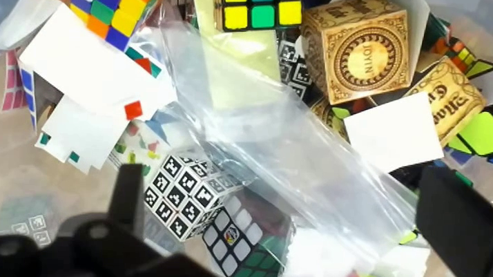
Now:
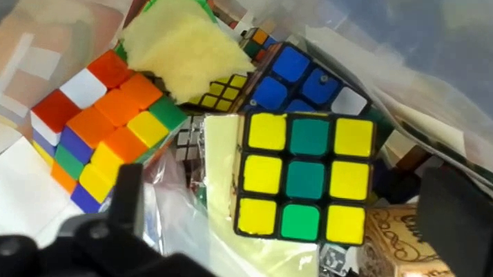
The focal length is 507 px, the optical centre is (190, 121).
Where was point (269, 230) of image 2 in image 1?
[244, 24]
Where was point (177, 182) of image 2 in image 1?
[176, 19]
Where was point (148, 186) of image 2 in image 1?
[154, 30]
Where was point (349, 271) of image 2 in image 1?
[298, 58]
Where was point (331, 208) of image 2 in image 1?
[281, 4]
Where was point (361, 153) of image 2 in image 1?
out of view
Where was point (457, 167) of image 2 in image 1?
out of view
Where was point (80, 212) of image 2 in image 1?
[113, 50]
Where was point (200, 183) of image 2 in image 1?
[192, 14]
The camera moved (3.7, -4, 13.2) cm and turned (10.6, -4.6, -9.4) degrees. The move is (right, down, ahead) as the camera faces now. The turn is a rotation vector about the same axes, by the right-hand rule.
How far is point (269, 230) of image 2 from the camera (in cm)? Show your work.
Match in image 1: (244, 24)
Lens distortion: small
With the camera's turn undone = (244, 24) rotated by (-10.6, 4.6, 9.4) degrees = (292, 131)
Shift in y = 131 - 230 = -99 px
Pixels from centre = 131 - 121 = 10 px
Depth = (focal length × move down - pixels from centre × move ahead) / shift = (507 × (-4) - 10 × 13.2) / (-99) = (-2028 - 132) / (-99) = -2160 / (-99) = 21.8 cm
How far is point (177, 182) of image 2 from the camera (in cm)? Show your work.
Match in image 1: (176, 19)
Lens distortion: small
With the camera's turn undone = (176, 19) rotated by (-10.6, 4.6, 9.4) degrees = (225, 116)
Shift in y = 116 - 182 = -66 px
Pixels from centre = 116 - 121 = -5 px
Depth = (focal length × move down - pixels from centre × move ahead) / shift = (507 × (-4) - (-5) × 13.2) / (-66) = (-2028 - (-66)) / (-66) = -1962 / (-66) = 29.7 cm
